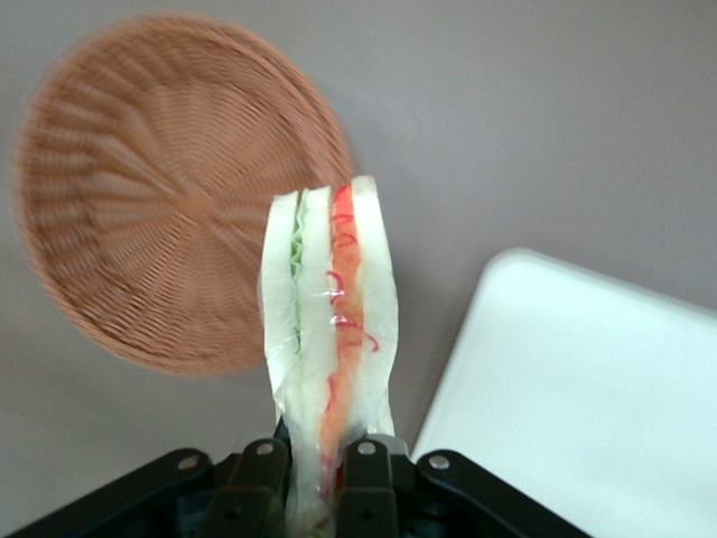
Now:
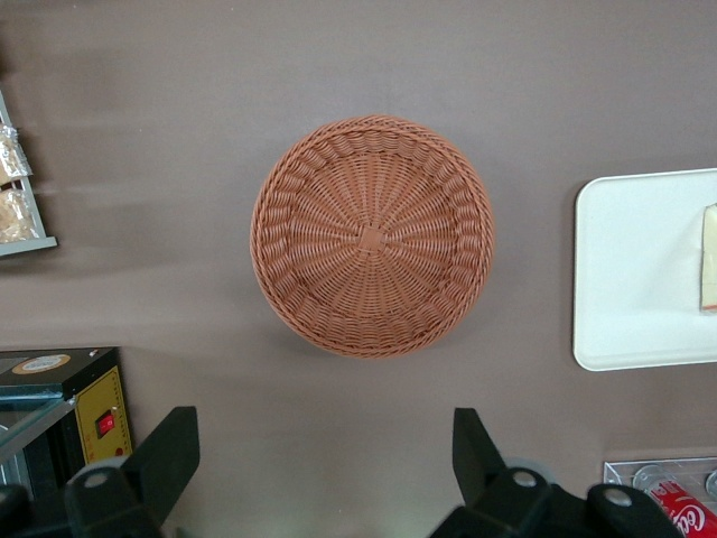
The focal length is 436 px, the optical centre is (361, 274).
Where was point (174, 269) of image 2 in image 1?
out of view
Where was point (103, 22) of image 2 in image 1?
out of view
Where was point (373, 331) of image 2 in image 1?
[154, 326]
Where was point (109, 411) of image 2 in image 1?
out of view
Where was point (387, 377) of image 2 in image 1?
[163, 392]
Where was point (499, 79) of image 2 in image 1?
[448, 65]
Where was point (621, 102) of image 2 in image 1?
[594, 167]
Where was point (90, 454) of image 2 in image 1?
out of view
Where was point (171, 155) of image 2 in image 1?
out of view
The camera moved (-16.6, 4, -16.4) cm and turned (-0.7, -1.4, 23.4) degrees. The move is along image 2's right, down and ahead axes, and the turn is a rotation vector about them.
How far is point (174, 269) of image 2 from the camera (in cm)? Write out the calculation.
Same point in image 1: out of view, so can't triangulate
Depth by eye: about 58.8 cm
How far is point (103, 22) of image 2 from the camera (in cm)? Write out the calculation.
Same point in image 1: out of view, so can't triangulate
Depth by eye: about 52.8 cm
